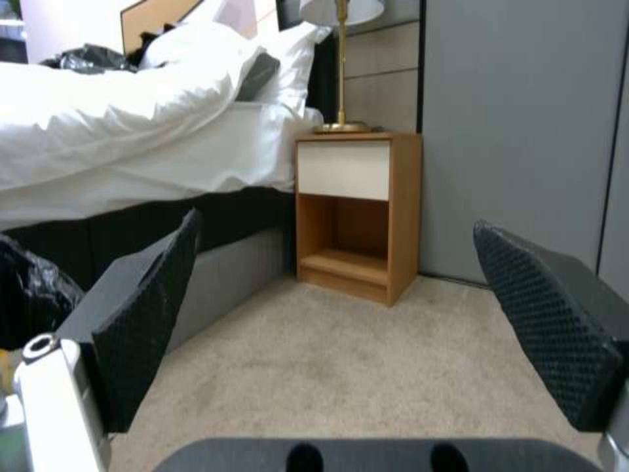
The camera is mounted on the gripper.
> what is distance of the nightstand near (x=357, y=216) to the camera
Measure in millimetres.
1312mm
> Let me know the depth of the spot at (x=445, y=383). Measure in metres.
0.701m
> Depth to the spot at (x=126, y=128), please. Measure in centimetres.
66.0cm
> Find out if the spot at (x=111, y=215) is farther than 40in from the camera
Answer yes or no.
No
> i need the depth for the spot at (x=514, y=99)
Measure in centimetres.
100.6cm
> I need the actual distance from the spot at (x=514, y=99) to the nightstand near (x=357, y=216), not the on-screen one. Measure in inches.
24.1in
